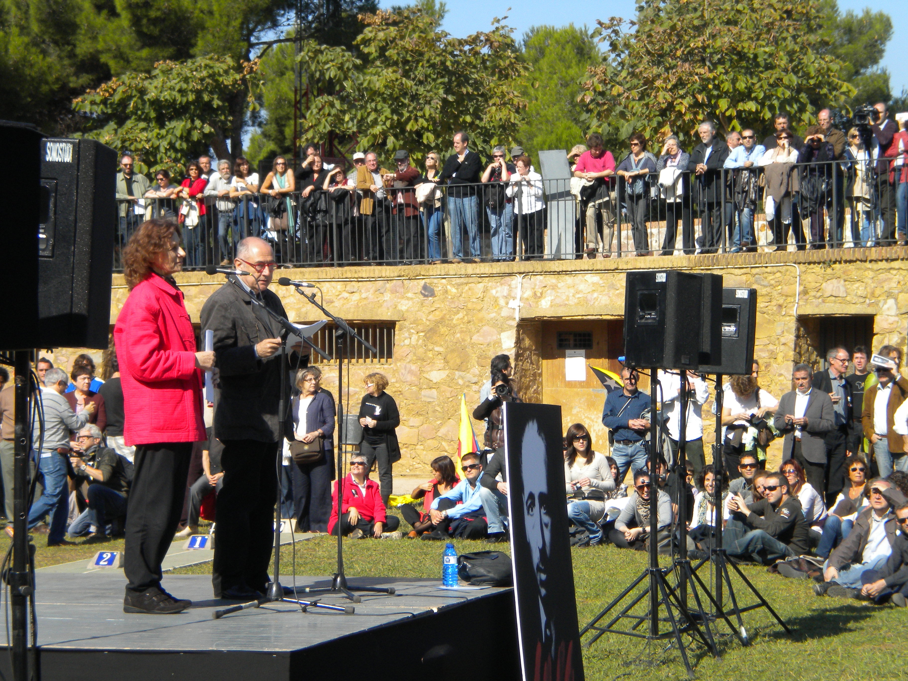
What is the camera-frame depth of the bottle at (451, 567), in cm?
1340.0
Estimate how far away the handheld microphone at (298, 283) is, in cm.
1240.0
